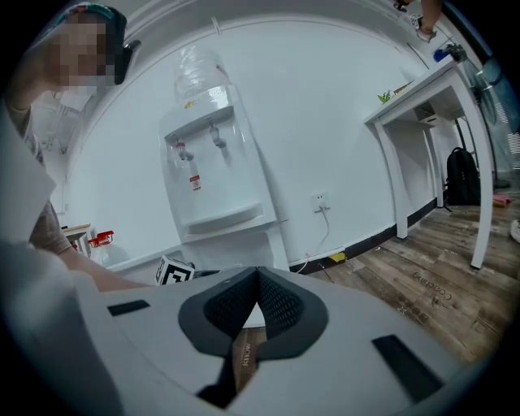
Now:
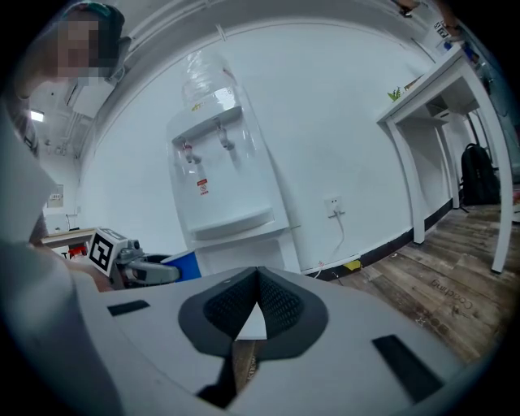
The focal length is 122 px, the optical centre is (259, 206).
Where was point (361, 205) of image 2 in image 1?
[346, 201]
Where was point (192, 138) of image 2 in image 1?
[185, 135]
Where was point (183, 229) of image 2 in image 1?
[176, 223]
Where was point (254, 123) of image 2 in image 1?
[245, 123]
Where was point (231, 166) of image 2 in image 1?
[222, 164]
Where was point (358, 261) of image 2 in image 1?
[343, 253]
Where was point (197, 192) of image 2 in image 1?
[189, 188]
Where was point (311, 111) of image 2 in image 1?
[301, 110]
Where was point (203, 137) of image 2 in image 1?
[195, 135]
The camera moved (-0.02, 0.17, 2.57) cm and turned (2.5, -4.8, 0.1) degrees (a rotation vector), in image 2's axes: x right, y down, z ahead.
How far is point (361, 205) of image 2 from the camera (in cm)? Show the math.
Match in image 1: (346, 201)
Lens distortion: too large to triangulate
Depth by eye ≈ 49.5 cm
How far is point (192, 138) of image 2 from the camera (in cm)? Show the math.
Match in image 1: (185, 135)
Lens distortion: too large to triangulate
Depth by eye ≈ 33.2 cm
